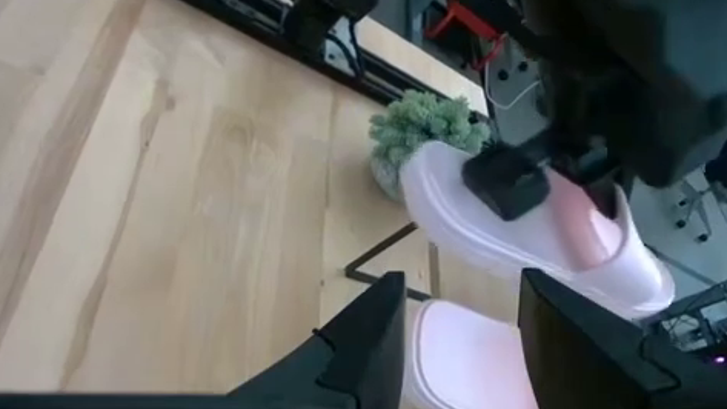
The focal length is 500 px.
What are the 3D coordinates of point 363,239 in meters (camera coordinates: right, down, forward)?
(0.002, 0.040, 0.574)

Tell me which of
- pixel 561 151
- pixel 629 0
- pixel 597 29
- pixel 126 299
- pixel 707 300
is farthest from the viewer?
pixel 707 300

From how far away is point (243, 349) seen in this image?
0.436 m

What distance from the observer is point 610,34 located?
0.682ft

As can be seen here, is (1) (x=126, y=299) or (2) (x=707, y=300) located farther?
(2) (x=707, y=300)

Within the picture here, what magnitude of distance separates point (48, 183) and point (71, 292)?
0.092 metres

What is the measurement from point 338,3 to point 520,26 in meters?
0.348

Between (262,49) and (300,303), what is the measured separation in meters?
0.324

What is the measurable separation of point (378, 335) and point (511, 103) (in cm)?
301.6

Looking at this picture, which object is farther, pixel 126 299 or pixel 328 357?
pixel 126 299

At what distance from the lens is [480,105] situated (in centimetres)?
87.1

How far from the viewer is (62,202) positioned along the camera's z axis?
41.0 centimetres

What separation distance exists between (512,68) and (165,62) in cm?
295.7

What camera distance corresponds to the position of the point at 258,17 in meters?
0.622

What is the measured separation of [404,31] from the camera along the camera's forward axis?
8.294 feet

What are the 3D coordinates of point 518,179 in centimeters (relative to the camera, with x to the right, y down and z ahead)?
(9.2, -1.5, 28.7)

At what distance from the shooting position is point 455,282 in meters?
0.417

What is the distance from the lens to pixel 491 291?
0.438 m

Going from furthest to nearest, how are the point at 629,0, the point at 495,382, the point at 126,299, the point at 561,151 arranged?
the point at 126,299 → the point at 495,382 → the point at 561,151 → the point at 629,0

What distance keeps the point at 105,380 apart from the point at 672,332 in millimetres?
2997

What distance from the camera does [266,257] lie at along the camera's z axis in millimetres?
492

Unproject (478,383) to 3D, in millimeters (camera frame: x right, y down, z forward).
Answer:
(80, 124, 336)

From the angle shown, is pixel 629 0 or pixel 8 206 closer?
pixel 629 0
